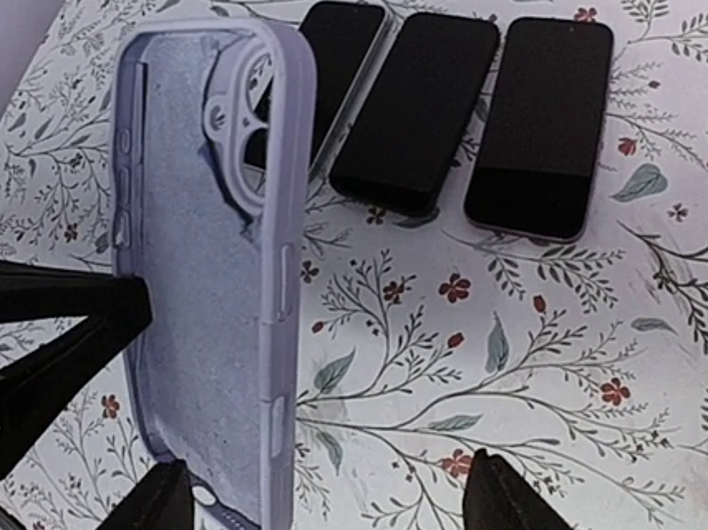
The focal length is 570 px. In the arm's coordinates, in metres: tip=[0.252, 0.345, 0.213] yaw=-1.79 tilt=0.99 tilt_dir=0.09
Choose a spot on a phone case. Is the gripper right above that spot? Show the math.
Phone case: pixel (208, 227)
Where the gripper would land: (495, 465)
Gap right in the image ≈ -0.038 m
Gap up in the image ≈ 0.064 m
Image right, in the arm's axes = (cos(yaw), sin(yaw)) = (cos(-1.79), sin(-1.79)) = (-0.217, -0.976)
Image up, in the arm's axes = (-sin(yaw), cos(yaw)) = (0.976, -0.217)
Move = gap right · image right + gap up · image up = -0.038 · (-0.217, -0.976) + 0.064 · (0.976, -0.217) = (0.071, 0.023) m
Goal = tip + move = (0.252, 0.345) + (0.071, 0.023) = (0.323, 0.368) m
Length of the move = √(0.071² + 0.023²) = 0.075 m
Lined up (within 0.02 m)? 0.075 ≥ 0.02, so no
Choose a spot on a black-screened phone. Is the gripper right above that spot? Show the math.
Black-screened phone: pixel (340, 28)
Where the gripper would land: (495, 465)
Gap right in the image ≈ -0.067 m
Gap up in the image ≈ 0.301 m
Image right, in the arm's axes = (cos(yaw), sin(yaw)) = (cos(-1.79), sin(-1.79)) = (-0.217, -0.976)
Image up, in the arm's axes = (-sin(yaw), cos(yaw)) = (0.976, -0.217)
Move = gap right · image right + gap up · image up = -0.067 · (-0.217, -0.976) + 0.301 · (0.976, -0.217) = (0.308, 0.000) m
Goal = tip + move = (0.252, 0.345) + (0.308, 0.000) = (0.560, 0.345) m
Length of the move = √(0.308² + 0.000²) = 0.308 m
Lined up (within 0.02 m)? 0.308 ≥ 0.02, so no
